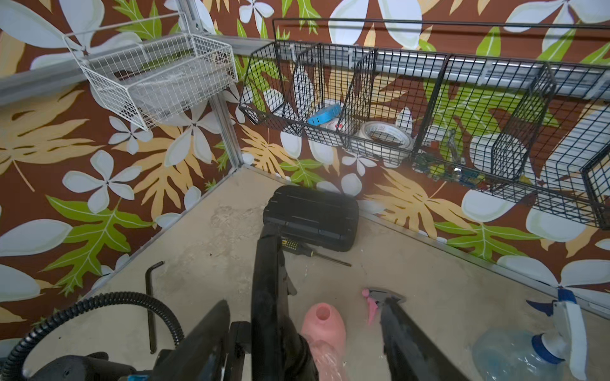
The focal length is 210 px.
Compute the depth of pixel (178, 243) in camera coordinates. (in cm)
60.6 cm.
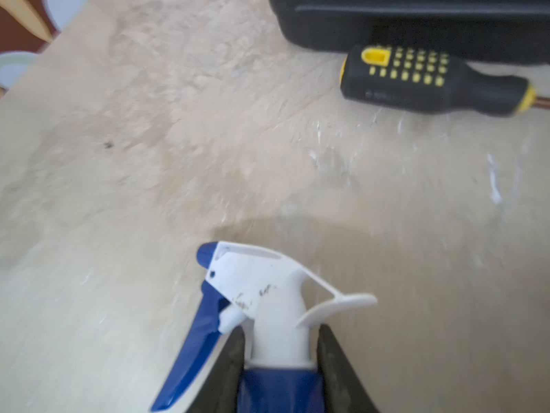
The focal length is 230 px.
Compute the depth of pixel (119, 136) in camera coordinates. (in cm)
19.1 cm.
